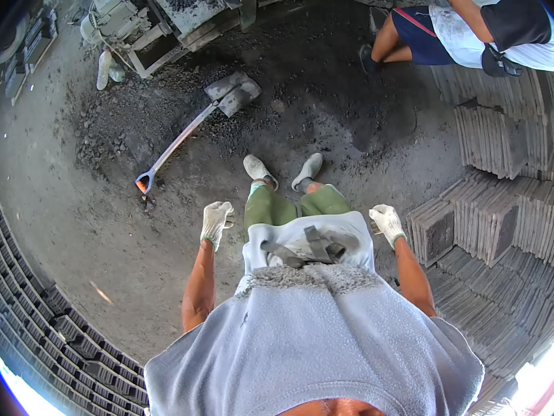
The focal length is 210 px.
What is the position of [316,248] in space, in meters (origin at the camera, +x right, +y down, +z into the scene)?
(0.069, 0.071, 0.363)

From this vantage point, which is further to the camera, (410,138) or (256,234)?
(410,138)

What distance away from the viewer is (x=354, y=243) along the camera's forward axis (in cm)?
38.9

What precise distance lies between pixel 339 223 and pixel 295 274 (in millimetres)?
197

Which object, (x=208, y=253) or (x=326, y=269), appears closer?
(x=326, y=269)

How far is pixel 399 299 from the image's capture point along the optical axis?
0.752 ft

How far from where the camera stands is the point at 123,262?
49.55 inches

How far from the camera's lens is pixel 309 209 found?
65.6 cm

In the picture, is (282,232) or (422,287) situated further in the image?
(282,232)

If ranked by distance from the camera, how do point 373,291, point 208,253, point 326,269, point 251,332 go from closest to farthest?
point 251,332 < point 373,291 < point 326,269 < point 208,253

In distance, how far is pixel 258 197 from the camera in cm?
66.5

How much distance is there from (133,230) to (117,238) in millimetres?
176

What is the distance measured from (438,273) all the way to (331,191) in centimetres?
128.6

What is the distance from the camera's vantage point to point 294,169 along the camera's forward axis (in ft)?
4.015

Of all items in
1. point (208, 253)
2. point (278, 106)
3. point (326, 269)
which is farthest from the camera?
point (278, 106)

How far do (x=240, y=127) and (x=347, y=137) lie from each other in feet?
2.096

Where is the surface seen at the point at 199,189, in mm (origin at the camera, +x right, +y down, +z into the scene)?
(-466, -109, 1224)

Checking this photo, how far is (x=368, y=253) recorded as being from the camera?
397 millimetres

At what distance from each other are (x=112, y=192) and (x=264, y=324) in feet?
4.707

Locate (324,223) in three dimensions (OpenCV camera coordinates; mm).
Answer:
(101, 33, 446)

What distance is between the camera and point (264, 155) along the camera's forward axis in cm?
118.8

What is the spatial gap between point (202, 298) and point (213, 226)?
197 millimetres

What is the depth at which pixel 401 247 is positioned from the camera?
0.475m
